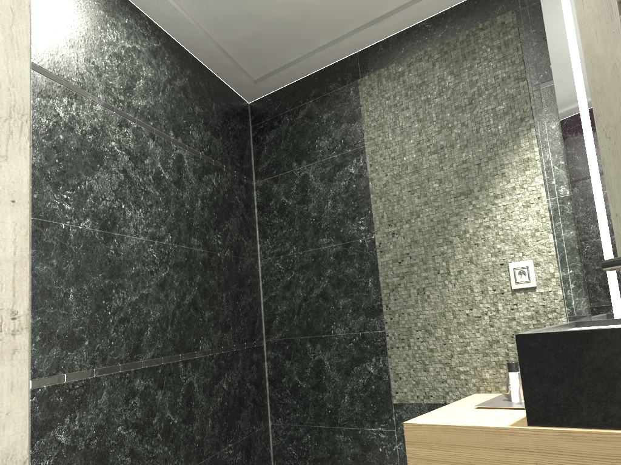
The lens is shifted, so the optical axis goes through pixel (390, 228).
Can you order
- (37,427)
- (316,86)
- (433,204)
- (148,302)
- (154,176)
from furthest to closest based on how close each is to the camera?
(316,86)
(433,204)
(154,176)
(148,302)
(37,427)

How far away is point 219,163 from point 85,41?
1169mm

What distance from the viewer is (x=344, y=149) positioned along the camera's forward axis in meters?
3.31

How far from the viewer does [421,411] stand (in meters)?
2.86

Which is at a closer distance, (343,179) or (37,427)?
(37,427)

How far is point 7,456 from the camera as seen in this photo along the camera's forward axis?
0.45 metres

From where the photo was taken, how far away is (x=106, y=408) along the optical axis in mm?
2073

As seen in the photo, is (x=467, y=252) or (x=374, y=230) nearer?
(x=467, y=252)

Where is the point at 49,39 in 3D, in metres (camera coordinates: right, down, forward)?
(-1.30, -0.72, 2.02)

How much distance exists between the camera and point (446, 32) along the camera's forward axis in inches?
115

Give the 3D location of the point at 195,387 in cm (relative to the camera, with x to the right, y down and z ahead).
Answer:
(-100, 81, 272)

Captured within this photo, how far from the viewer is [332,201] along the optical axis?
11.0ft

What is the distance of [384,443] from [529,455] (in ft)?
4.35

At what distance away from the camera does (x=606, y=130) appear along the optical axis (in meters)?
1.13

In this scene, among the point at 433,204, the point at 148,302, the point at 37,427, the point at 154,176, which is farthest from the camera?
the point at 433,204

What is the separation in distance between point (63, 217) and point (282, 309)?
1.75 m

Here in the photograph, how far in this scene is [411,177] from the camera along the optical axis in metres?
3.00

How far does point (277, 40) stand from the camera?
10.3ft

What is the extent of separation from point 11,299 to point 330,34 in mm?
2923

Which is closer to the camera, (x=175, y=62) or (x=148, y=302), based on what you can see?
(x=148, y=302)

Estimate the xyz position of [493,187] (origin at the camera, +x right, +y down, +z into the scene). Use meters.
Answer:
(0.53, -0.21, 2.69)

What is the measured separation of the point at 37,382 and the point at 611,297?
7.24ft

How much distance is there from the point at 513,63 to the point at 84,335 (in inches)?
89.4
